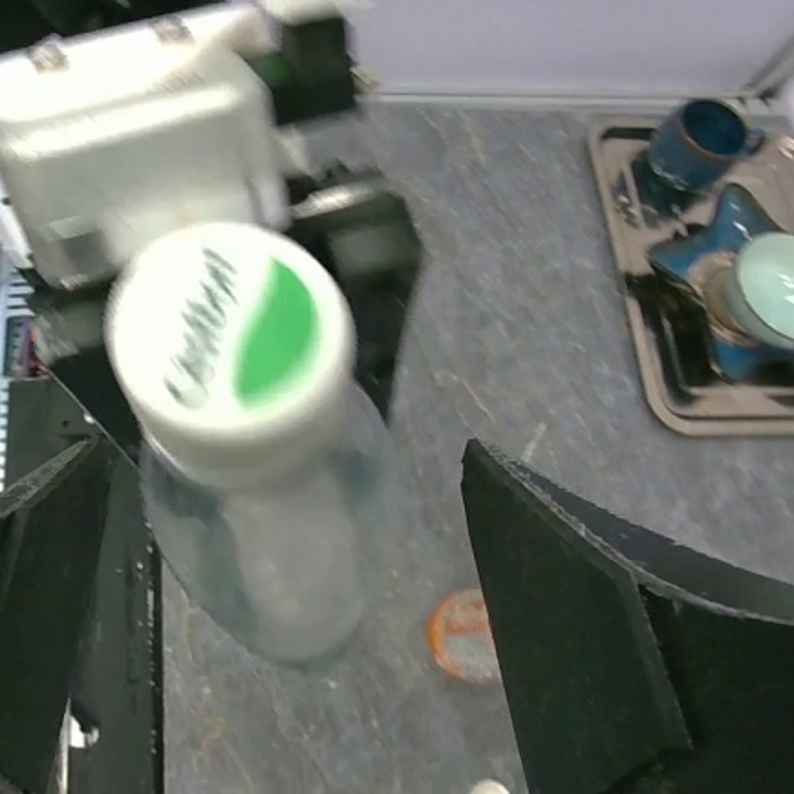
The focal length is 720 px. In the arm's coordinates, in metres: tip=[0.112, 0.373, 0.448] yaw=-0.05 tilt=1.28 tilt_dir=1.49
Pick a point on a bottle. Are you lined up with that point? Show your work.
Bottle: pixel (268, 472)
Where the gripper would land if it went straight down: (285, 456)
Gap right in the picture ≈ -0.008 m
Gap up in the picture ≈ -0.016 m
Picture right, in the arm's axes = (cos(yaw), sin(yaw)) = (cos(-0.05), sin(-0.05)) = (0.999, -0.050)
Picture up, in the arm's axes = (-sin(yaw), cos(yaw)) = (0.050, 0.999)
Move = gap right × picture right + gap up × picture up = -0.008 × (0.999, -0.050) + (-0.016) × (0.050, 0.999) = (-0.009, -0.016) m
Goal = tip + move = (0.112, 0.373) + (-0.009, -0.016) = (0.103, 0.357) m
Distance to move = √((-0.009)² + (-0.016)²) = 0.018 m
Lined up (within 0.02 m)? 0.018 < 0.02, so yes
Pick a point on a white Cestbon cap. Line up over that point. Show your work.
White Cestbon cap: pixel (227, 322)
Where the gripper would land if it went straight down: (285, 456)
Gap right in the picture ≈ -0.014 m
Gap up in the picture ≈ 0.001 m
Picture right, in the arm's axes = (cos(yaw), sin(yaw)) = (cos(-0.05), sin(-0.05)) = (0.999, -0.050)
Picture up, in the arm's axes = (-sin(yaw), cos(yaw)) = (0.050, 0.999)
Move = gap right × picture right + gap up × picture up = -0.014 × (0.999, -0.050) + 0.001 × (0.050, 0.999) = (-0.014, 0.002) m
Goal = tip + move = (0.112, 0.373) + (-0.014, 0.002) = (0.098, 0.375) m
Distance to move = √((-0.014)² + 0.002²) = 0.014 m
Already lined up (within 0.02 m)? 0.014 < 0.02, so yes
